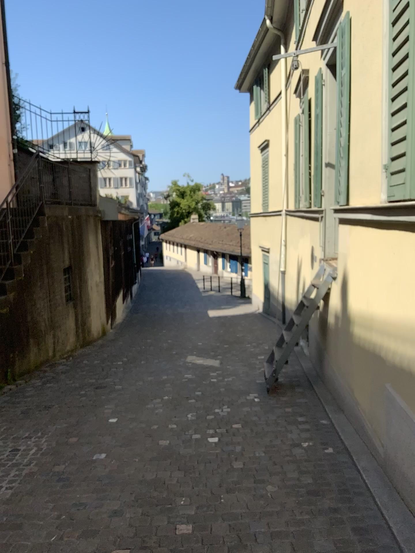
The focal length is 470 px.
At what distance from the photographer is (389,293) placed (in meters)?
2.88

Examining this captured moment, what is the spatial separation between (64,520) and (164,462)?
90 cm

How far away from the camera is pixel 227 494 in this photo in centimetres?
294

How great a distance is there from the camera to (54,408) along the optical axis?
4996 mm

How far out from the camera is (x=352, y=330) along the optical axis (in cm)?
392

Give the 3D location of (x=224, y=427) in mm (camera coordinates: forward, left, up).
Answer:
(4148, -147, -1363)

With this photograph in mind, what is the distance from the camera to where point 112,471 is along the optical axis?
3363mm

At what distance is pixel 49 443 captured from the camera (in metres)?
3.98

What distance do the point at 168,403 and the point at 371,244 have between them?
2.81 m

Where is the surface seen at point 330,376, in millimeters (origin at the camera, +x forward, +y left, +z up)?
(4738, -1246, -1029)

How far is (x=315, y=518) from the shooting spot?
260 cm

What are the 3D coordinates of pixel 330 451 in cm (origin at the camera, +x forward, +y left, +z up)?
(351, -92, -133)

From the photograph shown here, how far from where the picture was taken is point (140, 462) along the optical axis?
3488 mm

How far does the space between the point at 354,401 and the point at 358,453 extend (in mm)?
521

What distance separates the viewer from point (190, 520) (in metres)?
2.65
